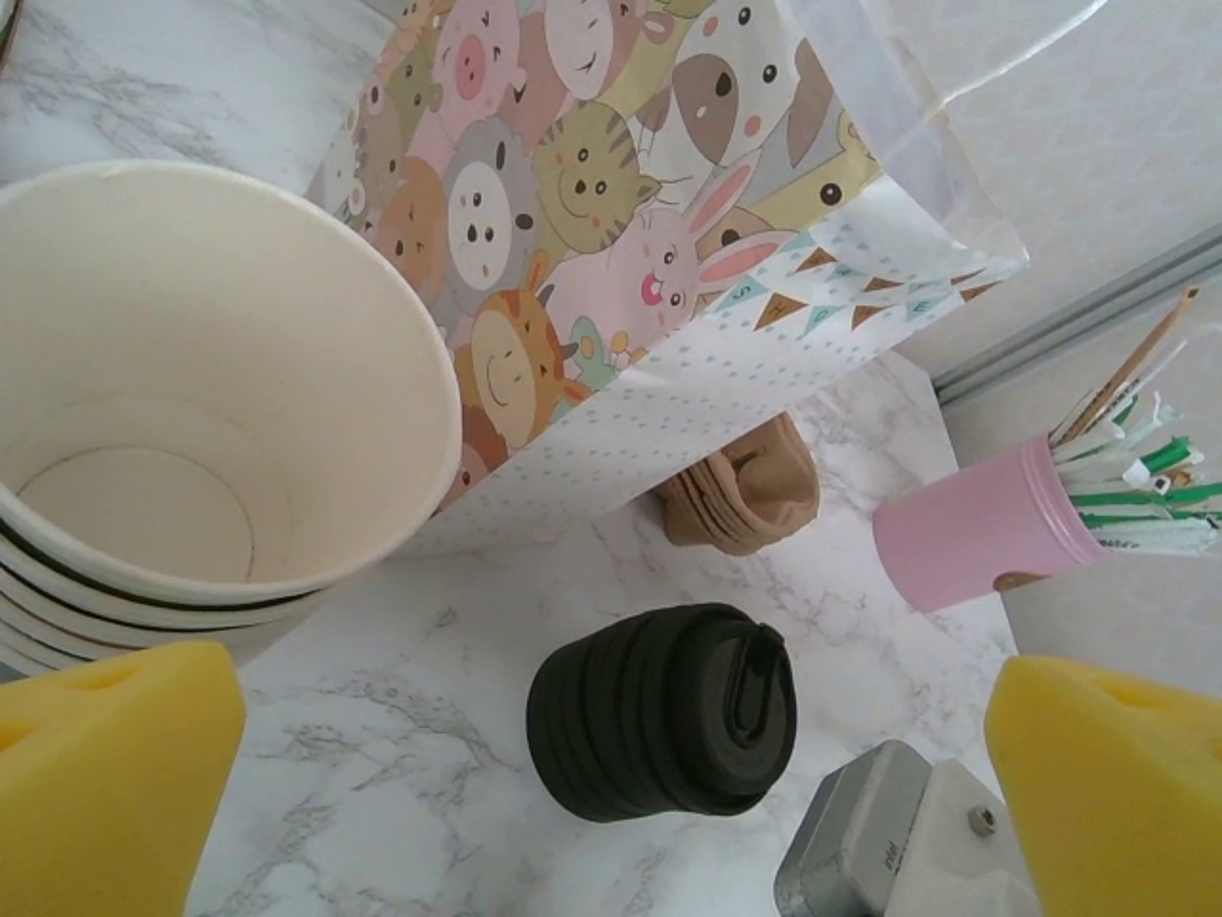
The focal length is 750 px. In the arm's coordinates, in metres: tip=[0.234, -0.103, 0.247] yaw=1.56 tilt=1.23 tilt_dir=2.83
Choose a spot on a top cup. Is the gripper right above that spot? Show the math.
Top cup: pixel (231, 390)
Spot straight below the gripper: (158, 851)
Error right in the picture ~ -0.043 m (measured in the arm's xy plane; from this camera angle, the point appears right of the landing spot)
Error up in the picture ~ 0.090 m
Picture right, in the arm's axes = (cos(yaw), sin(yaw)) = (cos(1.56), sin(1.56)) = (0.011, 1.000)
Picture up, in the arm's axes = (-sin(yaw), cos(yaw)) = (-1.000, 0.011)
Move = error right * picture right + error up * picture up = -0.043 * (0.011, 1.000) + 0.090 * (-1.000, 0.011) = (-0.090, -0.042) m
New position = tip + move = (0.234, -0.103) + (-0.090, -0.042) = (0.144, -0.145) m
Distance to move = sqrt((-0.090)**2 + (-0.042)**2) = 0.099 m
Lined up (within 0.02 m)? 0.099 >= 0.02, so no
